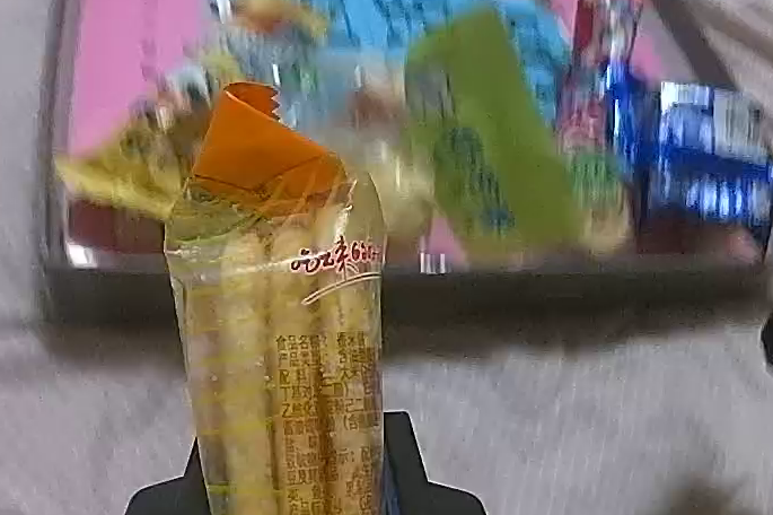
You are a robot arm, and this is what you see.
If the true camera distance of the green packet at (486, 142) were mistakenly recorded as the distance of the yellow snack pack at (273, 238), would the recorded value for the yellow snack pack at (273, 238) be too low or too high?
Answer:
too high
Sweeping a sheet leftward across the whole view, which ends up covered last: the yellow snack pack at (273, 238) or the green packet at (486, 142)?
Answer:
the yellow snack pack
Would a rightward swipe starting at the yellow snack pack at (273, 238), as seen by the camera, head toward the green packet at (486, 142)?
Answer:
yes
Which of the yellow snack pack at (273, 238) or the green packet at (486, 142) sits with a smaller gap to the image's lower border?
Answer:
the yellow snack pack
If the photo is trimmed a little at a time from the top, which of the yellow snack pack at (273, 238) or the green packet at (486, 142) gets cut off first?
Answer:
the green packet
